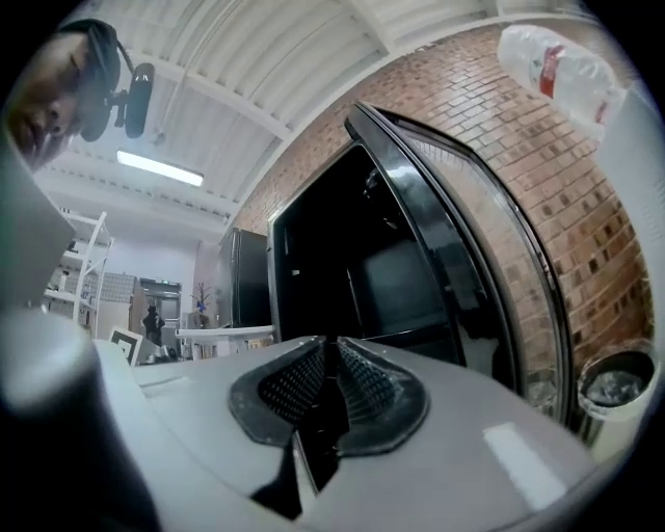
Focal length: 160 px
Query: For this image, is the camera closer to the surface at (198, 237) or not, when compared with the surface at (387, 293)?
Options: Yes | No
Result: No
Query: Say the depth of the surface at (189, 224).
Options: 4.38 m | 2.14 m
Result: 2.14 m
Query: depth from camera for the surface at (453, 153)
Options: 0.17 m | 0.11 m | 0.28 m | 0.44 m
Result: 0.28 m
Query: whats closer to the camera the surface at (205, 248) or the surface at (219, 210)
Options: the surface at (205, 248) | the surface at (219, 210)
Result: the surface at (219, 210)
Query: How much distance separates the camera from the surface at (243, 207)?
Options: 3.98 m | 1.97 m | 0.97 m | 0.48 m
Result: 1.97 m
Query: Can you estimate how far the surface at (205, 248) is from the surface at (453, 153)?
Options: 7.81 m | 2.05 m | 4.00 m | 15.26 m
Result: 4.00 m
